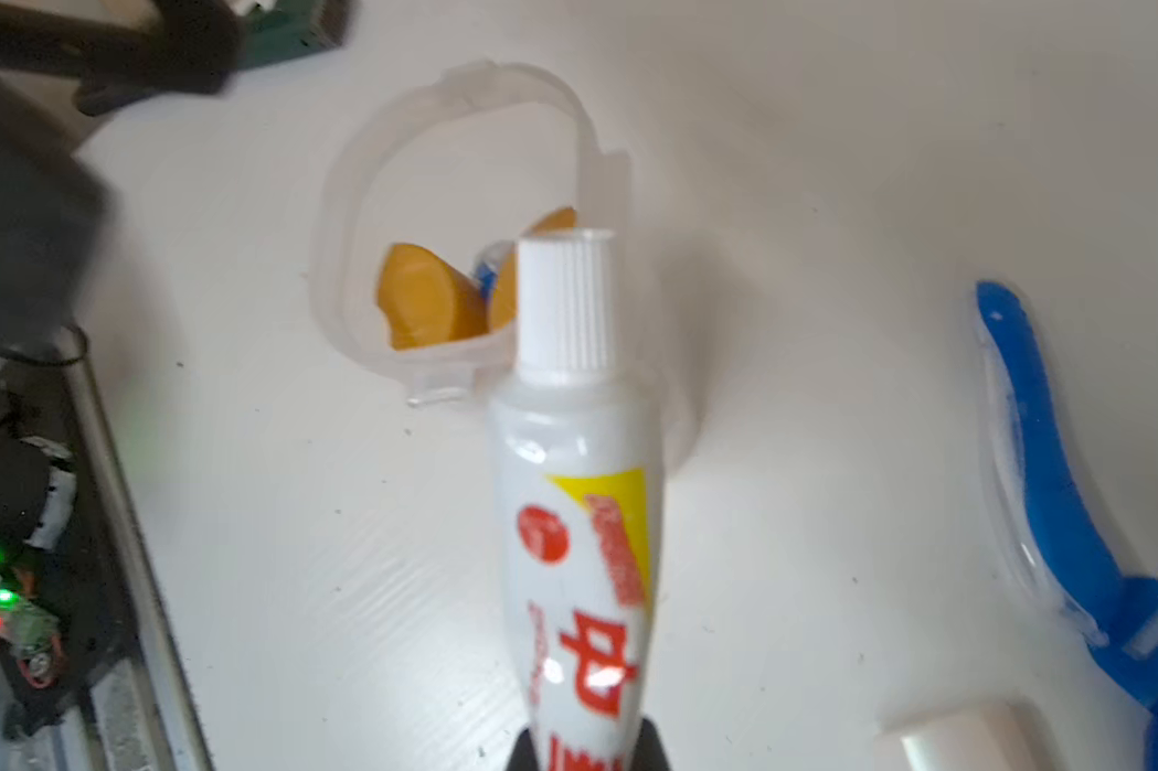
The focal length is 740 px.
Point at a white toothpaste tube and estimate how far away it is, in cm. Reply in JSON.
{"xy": [573, 525], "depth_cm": 6.7}
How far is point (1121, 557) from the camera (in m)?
0.217
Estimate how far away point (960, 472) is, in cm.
24.0
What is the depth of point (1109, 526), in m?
0.221
